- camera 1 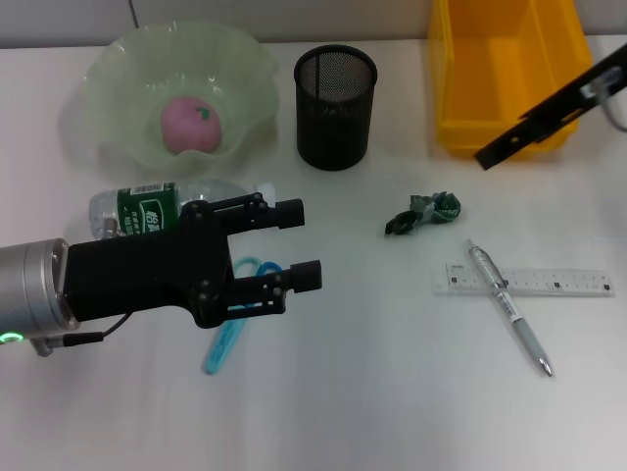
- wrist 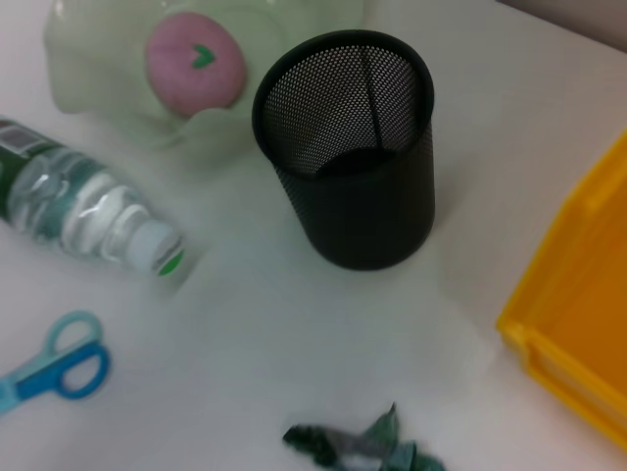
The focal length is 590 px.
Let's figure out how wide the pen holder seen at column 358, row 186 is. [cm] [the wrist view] 7.9
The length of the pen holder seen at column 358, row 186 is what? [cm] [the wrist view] 12.8
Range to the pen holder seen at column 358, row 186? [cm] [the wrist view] 26.0
